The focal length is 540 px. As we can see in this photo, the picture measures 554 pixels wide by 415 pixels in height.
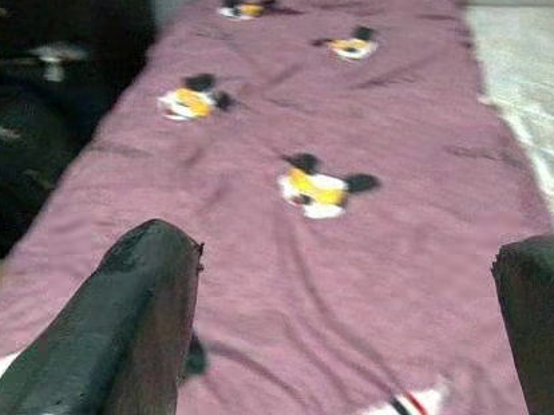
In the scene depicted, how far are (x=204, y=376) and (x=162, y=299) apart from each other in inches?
17.16

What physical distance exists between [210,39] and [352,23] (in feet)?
0.960

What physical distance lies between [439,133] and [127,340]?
0.781 m

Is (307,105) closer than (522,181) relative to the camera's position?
No

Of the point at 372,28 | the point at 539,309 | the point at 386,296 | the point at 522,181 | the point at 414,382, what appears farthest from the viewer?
the point at 372,28

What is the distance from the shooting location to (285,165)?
0.757m

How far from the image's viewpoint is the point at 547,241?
92 millimetres

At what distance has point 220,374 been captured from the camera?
48.9 cm

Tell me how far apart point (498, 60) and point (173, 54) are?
629 mm

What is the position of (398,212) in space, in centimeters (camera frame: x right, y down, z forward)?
(14.7, 0.6, 65.7)

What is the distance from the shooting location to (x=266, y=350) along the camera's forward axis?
504 mm

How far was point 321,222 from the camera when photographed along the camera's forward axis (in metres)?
0.652

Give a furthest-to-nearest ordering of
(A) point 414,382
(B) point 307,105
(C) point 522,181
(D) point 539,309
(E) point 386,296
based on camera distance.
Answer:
(B) point 307,105 → (C) point 522,181 → (E) point 386,296 → (A) point 414,382 → (D) point 539,309

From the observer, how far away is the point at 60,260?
2.071 feet

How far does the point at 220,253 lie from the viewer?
0.620 m

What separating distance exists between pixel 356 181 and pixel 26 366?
2.196 ft

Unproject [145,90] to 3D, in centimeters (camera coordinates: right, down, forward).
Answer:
(-22.8, -20.2, 96.7)

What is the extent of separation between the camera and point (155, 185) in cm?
73.9

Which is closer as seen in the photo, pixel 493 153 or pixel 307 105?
pixel 493 153

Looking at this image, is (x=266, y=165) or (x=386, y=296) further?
(x=266, y=165)

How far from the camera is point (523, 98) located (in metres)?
0.915

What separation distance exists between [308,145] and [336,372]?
399 mm

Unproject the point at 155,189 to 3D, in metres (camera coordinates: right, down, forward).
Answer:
(-0.159, -0.023, 0.730)
